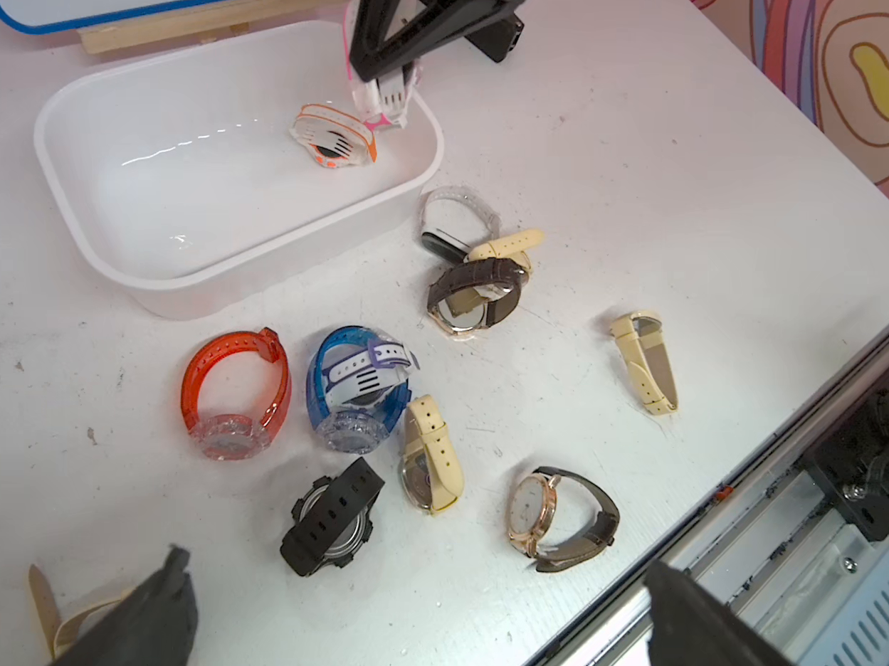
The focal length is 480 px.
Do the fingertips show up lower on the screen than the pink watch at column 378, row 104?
Yes
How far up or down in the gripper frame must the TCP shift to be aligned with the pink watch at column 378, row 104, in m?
Up 0.072 m
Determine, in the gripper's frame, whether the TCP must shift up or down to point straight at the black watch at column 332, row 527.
Down
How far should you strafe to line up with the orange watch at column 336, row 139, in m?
Left 0.063 m
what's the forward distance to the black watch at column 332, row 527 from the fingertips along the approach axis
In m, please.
0.105 m
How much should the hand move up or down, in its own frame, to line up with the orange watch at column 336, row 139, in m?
Up 0.039 m
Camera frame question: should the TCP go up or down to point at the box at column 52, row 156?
Up
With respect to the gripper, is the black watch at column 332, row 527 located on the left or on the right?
Left
